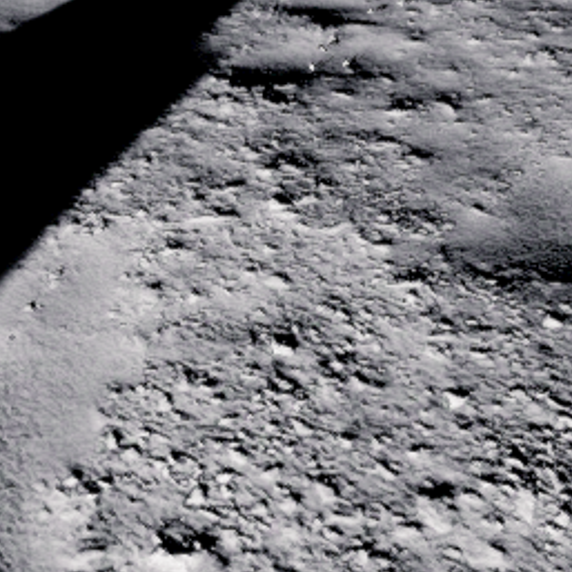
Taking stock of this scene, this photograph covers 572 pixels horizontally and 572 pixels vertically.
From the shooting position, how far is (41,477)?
2.21 metres

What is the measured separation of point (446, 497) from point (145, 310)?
4.36 feet

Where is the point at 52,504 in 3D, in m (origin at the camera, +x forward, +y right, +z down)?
(2.13, -0.72, 0.68)

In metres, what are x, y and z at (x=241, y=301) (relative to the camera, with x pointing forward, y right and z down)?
(2.76, -0.18, 0.07)

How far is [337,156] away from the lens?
354 cm

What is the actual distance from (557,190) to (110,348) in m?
2.05

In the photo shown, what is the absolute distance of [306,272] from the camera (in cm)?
286

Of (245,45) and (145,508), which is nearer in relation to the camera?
(145,508)

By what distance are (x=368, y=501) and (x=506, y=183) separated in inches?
70.1

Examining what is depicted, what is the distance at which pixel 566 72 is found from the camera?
4124mm

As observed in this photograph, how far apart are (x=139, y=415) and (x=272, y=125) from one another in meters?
1.98

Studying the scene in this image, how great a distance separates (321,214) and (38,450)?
156 cm

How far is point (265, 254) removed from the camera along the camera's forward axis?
2965 mm

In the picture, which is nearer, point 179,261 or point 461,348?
point 461,348

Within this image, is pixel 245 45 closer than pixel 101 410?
No

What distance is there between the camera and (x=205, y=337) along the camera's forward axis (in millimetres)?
2630

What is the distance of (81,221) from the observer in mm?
3236

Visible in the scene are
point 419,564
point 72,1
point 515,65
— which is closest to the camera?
point 419,564

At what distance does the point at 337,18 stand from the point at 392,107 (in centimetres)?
140

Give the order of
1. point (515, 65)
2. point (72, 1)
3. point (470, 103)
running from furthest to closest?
point (72, 1) → point (515, 65) → point (470, 103)

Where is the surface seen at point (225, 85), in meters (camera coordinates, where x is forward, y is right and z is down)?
(4.25, -0.37, -1.18)

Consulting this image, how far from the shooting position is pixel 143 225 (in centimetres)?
318

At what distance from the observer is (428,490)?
2.10 meters
